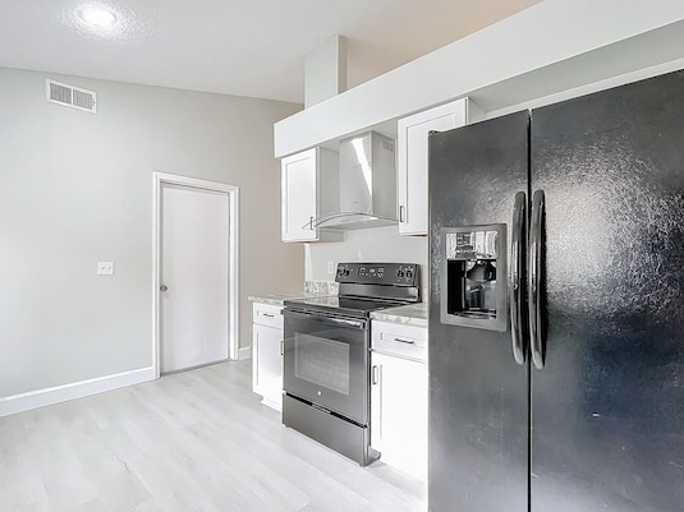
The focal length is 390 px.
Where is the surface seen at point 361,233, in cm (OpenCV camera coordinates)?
(16, -19, 320)

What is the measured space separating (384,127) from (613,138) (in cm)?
163

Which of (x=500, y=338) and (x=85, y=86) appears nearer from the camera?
(x=500, y=338)

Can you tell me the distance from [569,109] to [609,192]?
316 millimetres

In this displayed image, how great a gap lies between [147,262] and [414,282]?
267cm

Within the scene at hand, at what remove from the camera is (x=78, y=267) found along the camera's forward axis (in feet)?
11.1

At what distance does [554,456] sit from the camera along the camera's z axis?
1.33 m

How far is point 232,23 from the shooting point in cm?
264

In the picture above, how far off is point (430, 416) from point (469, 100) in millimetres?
1669

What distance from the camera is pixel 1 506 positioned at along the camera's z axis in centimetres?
189

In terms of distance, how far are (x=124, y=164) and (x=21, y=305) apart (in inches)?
58.2

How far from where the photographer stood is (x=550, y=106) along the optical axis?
4.44ft

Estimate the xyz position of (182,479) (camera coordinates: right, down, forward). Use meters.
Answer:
(-0.88, 1.24, 2.13)

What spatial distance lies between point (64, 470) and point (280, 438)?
124 cm

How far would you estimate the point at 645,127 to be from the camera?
3.86 ft

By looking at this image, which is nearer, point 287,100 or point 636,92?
point 636,92

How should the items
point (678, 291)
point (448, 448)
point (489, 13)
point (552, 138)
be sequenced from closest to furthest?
point (678, 291) → point (552, 138) → point (448, 448) → point (489, 13)

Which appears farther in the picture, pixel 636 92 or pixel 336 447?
pixel 336 447

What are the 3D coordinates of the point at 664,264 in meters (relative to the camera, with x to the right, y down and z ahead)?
(0.95, 0.03, 1.14)

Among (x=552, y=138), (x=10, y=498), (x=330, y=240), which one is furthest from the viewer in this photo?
(x=330, y=240)

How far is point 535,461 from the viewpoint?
137cm

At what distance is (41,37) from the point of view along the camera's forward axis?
2645 mm

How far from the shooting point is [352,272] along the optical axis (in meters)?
3.09
